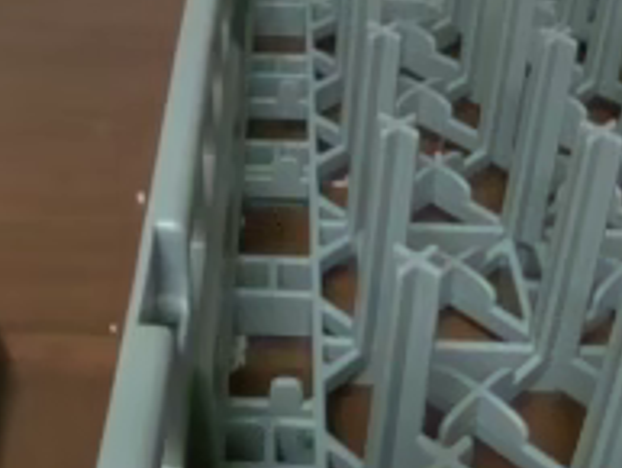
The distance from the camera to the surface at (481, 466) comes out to 29 cm.
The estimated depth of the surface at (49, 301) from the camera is 35 cm.
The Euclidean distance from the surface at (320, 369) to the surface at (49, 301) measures 10 cm.
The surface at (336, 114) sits 42 cm from the camera.
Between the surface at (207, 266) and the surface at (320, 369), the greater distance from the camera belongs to the surface at (320, 369).
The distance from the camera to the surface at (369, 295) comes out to 32 cm.
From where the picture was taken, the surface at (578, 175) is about 29 cm away.
